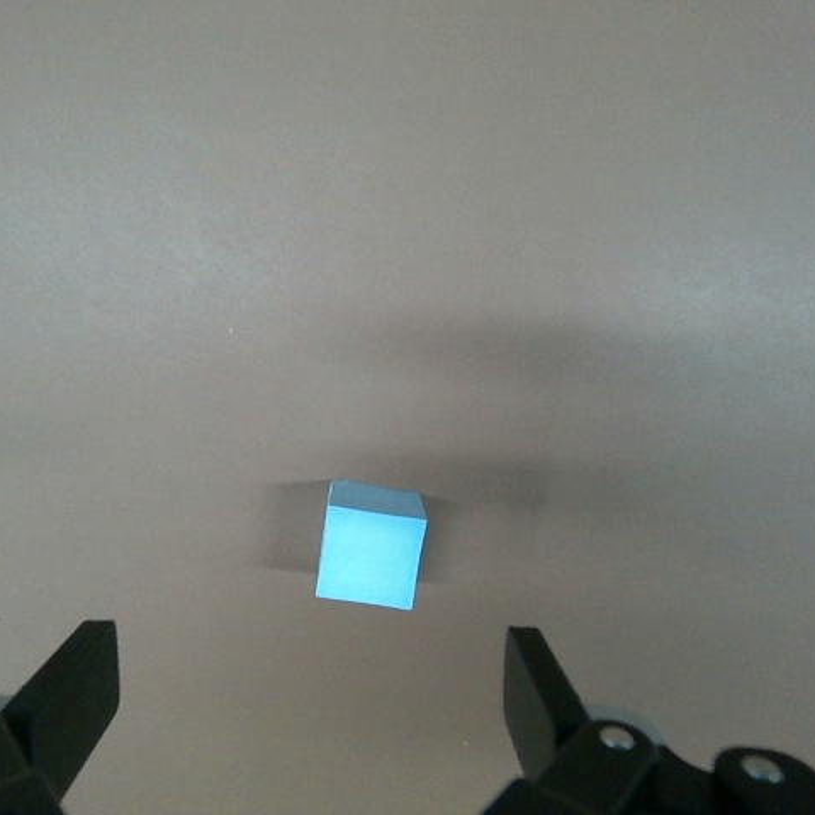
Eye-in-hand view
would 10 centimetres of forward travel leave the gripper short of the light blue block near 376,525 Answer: yes
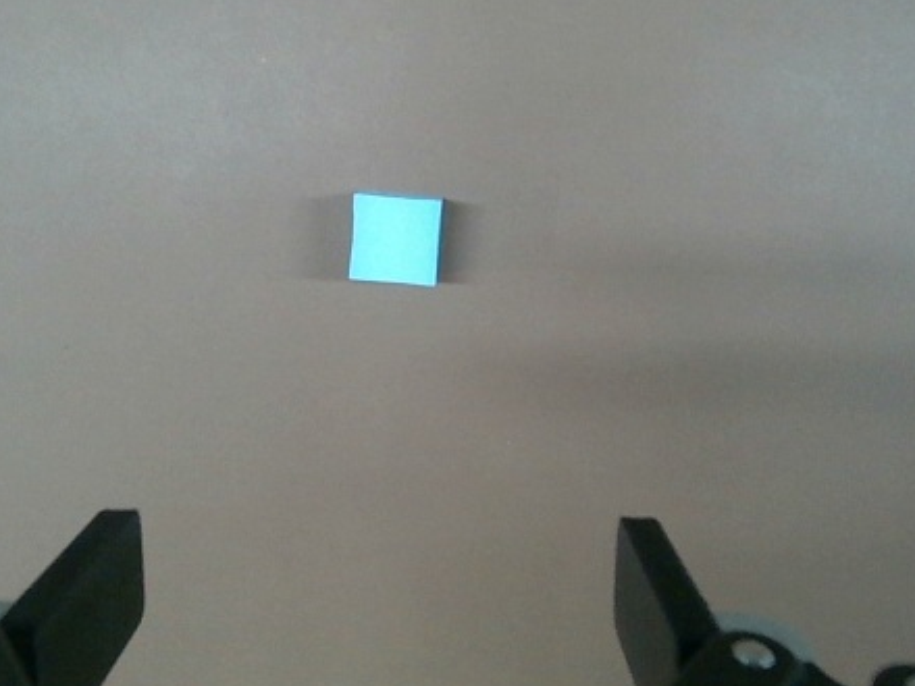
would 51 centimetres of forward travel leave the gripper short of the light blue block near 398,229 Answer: no
